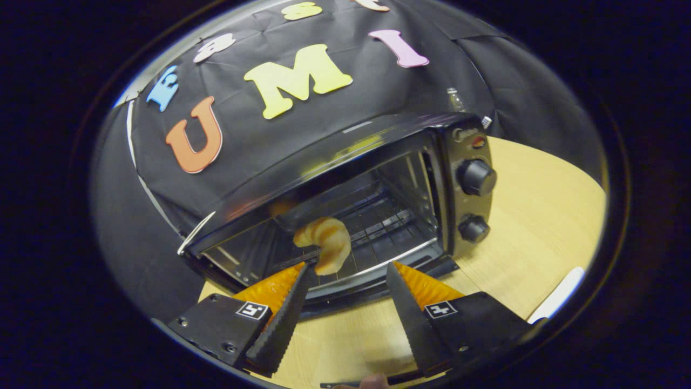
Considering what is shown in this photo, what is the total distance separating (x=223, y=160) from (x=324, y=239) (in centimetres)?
55.4

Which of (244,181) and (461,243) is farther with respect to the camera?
(244,181)

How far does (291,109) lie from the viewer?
0.507m

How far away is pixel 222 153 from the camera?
506 millimetres

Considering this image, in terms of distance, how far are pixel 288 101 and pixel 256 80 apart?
0.193m

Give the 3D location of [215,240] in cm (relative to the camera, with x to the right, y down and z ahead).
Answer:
(-12.6, 4.5, 12.6)

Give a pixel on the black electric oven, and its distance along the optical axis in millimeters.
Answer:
(378, 162), 114 millimeters

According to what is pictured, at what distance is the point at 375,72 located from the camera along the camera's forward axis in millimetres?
482

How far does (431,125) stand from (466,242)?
0.171 meters

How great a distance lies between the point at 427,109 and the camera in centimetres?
56.1

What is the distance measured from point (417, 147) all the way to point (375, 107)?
21.17 inches

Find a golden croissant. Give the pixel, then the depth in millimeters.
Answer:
[327,243], 246 millimeters

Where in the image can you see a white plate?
(559,294)

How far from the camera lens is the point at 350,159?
4.45 inches

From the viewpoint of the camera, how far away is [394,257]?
0.690ft

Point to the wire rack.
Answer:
(383,221)

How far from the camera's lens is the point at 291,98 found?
0.492 metres

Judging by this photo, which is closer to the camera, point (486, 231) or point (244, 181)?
point (486, 231)

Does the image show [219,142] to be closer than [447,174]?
No

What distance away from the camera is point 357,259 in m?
0.231

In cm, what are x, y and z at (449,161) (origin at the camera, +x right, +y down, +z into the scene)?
(8.3, -3.4, 11.9)
